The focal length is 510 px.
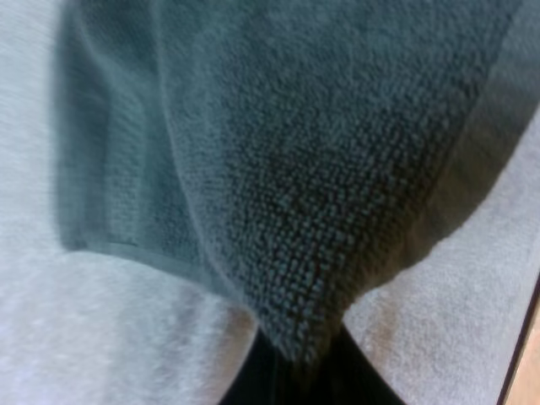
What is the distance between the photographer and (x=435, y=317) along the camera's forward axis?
10.57 inches

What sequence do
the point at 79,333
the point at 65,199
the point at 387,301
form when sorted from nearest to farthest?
the point at 65,199 < the point at 387,301 < the point at 79,333

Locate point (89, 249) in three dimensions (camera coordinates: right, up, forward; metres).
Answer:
(-0.105, -0.021, 0.285)

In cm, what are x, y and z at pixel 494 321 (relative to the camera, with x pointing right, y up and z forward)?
(10.9, -5.6, 26.4)

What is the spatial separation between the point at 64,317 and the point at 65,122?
5.46 inches

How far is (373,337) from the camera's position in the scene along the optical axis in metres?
0.275

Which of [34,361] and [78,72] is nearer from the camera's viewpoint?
[78,72]

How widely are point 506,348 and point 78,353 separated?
23.8 centimetres

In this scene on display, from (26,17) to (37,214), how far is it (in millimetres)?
109

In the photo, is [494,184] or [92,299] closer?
[494,184]

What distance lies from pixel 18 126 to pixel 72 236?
72 mm

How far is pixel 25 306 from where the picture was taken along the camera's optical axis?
0.307 meters

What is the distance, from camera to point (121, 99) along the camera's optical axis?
184 mm

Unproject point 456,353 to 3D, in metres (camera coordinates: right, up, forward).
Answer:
(0.091, -0.074, 0.269)

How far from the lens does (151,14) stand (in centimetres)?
17.5

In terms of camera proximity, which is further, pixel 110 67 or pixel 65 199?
pixel 65 199

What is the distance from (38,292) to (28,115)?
102mm

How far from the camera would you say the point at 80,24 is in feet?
0.702

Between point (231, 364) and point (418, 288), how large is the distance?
112mm

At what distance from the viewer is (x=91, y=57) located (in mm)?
183

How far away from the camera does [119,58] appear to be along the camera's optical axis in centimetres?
17.7

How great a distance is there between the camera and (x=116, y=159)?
0.187 meters

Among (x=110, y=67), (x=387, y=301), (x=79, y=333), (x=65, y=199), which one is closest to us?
(x=110, y=67)
